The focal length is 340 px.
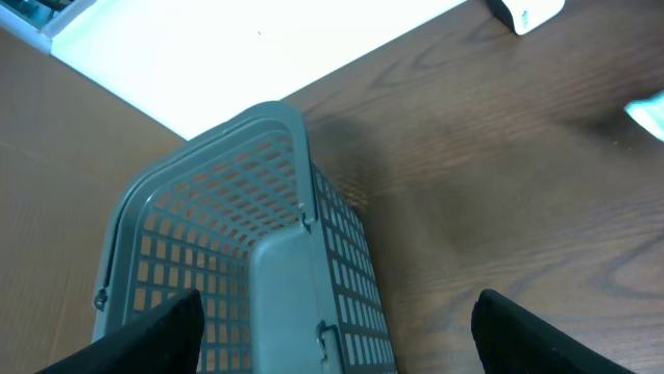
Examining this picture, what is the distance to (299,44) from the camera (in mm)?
707

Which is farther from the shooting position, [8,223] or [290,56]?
[290,56]

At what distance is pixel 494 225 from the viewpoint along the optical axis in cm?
48.8

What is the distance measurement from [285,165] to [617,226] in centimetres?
43.6

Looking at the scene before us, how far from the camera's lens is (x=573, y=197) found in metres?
0.457

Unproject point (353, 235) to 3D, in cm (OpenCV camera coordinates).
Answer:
(3.0, 6.7, 46.3)

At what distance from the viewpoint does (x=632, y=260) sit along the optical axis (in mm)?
403

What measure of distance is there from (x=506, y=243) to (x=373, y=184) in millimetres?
232

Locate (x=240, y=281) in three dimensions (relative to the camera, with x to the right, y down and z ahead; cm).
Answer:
(-16.0, 16.5, 58.9)

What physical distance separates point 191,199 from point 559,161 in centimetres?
53.5

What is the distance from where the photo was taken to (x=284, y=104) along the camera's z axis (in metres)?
0.373

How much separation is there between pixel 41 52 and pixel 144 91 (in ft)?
0.587

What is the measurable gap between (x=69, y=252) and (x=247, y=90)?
0.469 meters

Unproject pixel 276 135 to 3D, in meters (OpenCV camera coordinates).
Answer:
(-0.066, -0.061, 0.404)

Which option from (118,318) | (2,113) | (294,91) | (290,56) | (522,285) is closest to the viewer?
(118,318)

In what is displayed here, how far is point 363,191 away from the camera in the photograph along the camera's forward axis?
1.998 ft

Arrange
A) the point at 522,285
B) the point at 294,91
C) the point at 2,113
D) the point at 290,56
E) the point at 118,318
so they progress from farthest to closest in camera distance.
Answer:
the point at 294,91 > the point at 290,56 > the point at 2,113 > the point at 522,285 > the point at 118,318

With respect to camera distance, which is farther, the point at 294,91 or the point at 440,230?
the point at 294,91

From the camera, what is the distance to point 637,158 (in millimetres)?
440

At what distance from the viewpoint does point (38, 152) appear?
0.567 m

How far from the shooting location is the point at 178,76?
2.411ft

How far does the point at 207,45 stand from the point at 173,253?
42.9 cm

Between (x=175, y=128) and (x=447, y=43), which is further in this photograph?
(x=175, y=128)
